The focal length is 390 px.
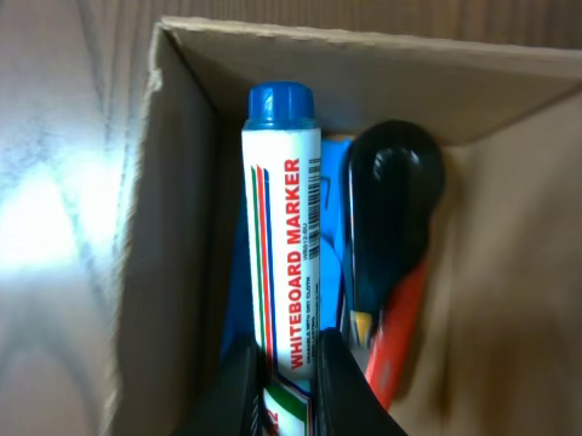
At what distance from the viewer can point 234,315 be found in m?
0.181

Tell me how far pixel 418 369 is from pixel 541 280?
0.294ft

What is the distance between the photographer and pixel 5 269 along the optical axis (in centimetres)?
20.9

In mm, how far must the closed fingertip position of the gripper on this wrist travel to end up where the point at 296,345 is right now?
20

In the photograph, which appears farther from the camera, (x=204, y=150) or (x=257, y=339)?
(x=204, y=150)

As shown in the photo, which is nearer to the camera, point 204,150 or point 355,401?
point 355,401

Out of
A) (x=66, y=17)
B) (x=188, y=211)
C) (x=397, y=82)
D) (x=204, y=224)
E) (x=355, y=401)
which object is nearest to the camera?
(x=355, y=401)

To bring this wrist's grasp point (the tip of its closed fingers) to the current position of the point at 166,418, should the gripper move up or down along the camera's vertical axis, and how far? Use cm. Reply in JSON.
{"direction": "down", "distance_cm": 4.4}

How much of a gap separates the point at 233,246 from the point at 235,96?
2.94 inches

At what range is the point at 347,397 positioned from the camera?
0.061 metres

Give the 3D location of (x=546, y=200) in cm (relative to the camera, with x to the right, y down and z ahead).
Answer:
(9.2, -0.6, 14.1)

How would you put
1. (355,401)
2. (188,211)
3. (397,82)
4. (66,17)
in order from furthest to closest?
(66,17)
(188,211)
(397,82)
(355,401)

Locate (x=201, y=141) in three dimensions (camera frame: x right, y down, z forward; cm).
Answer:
(-3.9, -3.3, 17.1)

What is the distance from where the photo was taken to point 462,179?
20.5 centimetres

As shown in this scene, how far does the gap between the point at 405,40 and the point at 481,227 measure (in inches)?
4.13

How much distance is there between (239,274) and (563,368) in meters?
0.127

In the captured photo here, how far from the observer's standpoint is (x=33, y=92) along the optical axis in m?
0.212

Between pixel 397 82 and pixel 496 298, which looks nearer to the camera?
pixel 397 82

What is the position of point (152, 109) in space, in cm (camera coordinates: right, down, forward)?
(-4.0, -3.1, 11.3)

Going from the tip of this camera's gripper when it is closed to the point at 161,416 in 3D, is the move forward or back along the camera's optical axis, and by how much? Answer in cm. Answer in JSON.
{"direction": "forward", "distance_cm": 5.1}

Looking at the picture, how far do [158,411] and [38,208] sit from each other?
13.4 centimetres

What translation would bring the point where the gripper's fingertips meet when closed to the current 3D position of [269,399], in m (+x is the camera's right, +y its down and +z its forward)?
(-0.004, -0.005, -0.032)

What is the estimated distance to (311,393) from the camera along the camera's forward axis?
0.065 metres

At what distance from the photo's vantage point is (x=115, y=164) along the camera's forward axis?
0.693 feet

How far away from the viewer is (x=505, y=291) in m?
0.160

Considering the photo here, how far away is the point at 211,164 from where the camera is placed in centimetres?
19.1

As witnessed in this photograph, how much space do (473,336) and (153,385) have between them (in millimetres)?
139
